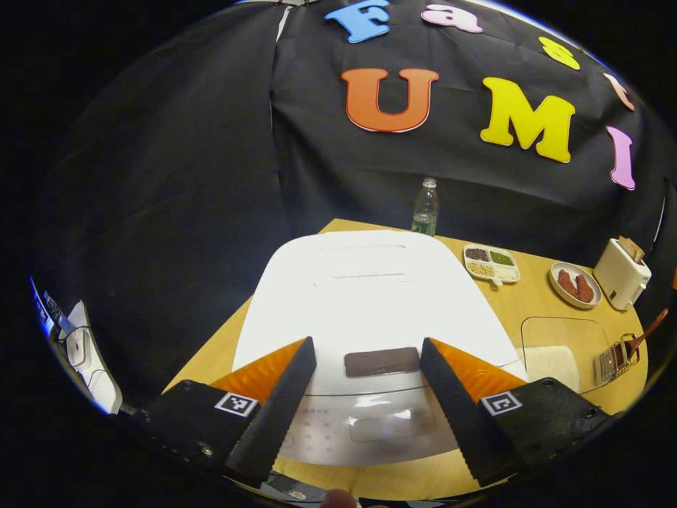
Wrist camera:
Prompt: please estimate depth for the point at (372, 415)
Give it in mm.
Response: 111 millimetres

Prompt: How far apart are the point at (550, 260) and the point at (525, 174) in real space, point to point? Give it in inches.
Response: 12.5 inches

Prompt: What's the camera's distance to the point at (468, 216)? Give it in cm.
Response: 62.1 centimetres

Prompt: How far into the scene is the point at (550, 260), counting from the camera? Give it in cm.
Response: 44.8 centimetres

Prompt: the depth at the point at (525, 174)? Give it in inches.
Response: 18.7 inches

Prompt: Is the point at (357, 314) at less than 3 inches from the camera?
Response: no

